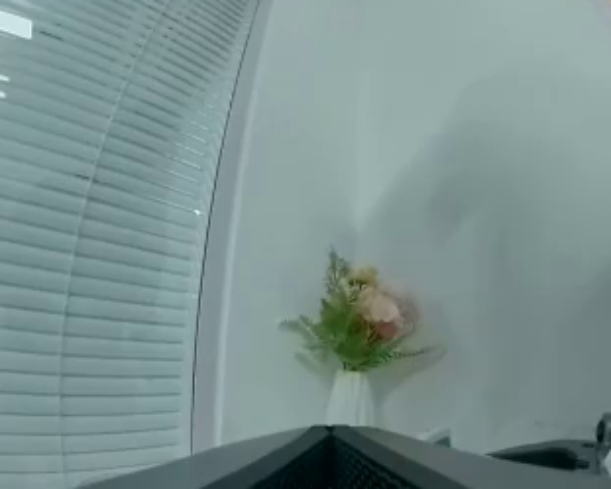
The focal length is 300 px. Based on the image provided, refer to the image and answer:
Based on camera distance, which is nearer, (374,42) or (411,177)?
(411,177)

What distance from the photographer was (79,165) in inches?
12.49

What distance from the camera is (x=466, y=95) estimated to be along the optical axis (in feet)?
1.578

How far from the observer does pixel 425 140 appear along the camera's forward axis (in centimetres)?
52.5

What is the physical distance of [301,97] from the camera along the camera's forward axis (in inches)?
21.42

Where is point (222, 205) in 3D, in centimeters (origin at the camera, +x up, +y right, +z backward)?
(5.6, -11.4, -40.9)

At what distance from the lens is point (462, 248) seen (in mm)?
429

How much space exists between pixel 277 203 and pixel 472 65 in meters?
0.454

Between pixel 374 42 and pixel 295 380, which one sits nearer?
pixel 295 380

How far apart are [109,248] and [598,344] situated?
61.6cm

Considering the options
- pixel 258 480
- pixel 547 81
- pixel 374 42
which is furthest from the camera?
pixel 374 42

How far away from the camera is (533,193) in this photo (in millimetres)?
365

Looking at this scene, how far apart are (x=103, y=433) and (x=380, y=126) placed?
0.710 metres

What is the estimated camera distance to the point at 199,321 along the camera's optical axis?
1.182 ft

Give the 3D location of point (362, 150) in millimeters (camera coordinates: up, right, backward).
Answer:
(209, 122, -638)

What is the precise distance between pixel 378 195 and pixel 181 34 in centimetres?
44.9

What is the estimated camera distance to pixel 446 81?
0.518 m

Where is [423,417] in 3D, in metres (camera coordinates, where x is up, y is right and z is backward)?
(-0.274, 0.187, -0.399)

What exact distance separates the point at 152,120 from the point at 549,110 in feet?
1.923

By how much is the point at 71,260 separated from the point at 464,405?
1.822 feet

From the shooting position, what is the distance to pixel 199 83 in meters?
0.435

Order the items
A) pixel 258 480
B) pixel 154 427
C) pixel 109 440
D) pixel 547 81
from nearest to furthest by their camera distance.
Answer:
pixel 258 480 → pixel 109 440 → pixel 154 427 → pixel 547 81

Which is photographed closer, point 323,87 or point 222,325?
point 222,325
